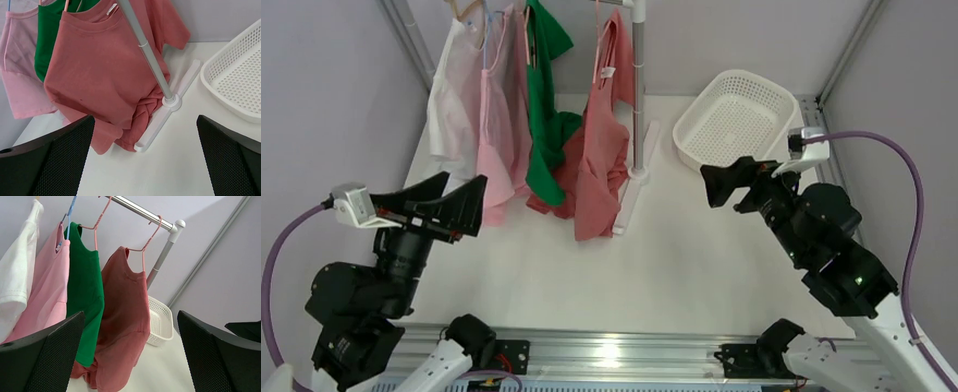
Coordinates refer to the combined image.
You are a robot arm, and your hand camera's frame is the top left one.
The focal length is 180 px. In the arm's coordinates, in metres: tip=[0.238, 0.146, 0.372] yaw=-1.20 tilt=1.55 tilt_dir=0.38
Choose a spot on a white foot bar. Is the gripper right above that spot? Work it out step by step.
White foot bar: at (168, 109)
Going straight down, the gripper lands at: (200, 192)
Error right in the image: about -0.055 m
Error up in the image: about 0.231 m
Image right, in the arm's axes = (cos(yaw), sin(yaw)) = (cos(-1.20), sin(-1.20)) = (0.362, -0.932)
Image up, in the arm's axes = (-sin(yaw), cos(yaw)) = (0.932, 0.362)
Move = error right * image right + error up * image up = -0.055 * (0.362, -0.932) + 0.231 * (0.932, 0.362) = (0.195, 0.135) m
New position = tip + move = (0.238, 0.146) + (0.195, 0.135) = (0.433, 0.281) m
Length of the move = sqrt(0.195^2 + 0.135^2) = 0.237 m
Lined up (within 0.02 m)? 0.237 >= 0.02, so no
